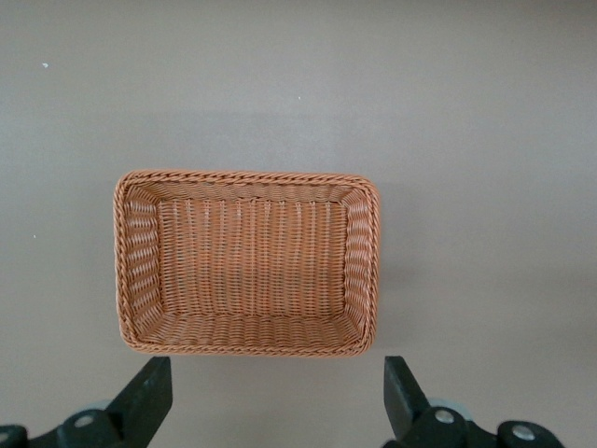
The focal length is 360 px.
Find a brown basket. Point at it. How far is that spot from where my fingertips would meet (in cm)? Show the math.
Where the fingertips would meet: pixel (278, 364), depth ≈ 16.4 cm
Brown basket: pixel (239, 263), depth ≈ 52.6 cm
Forward = object depth − fingertip depth = 52.6 − 16.4 = 36.2 cm
Right of the fingertips ≈ -8.0 cm
Down from the fingertips ≈ -1.1 cm
Total distance = √(forward² + right² + down²) = √(36.2² + (-8.0)² + (-1.1)²) = 37.1 cm
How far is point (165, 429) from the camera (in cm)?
55.1
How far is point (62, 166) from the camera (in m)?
0.513
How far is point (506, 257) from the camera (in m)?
0.535
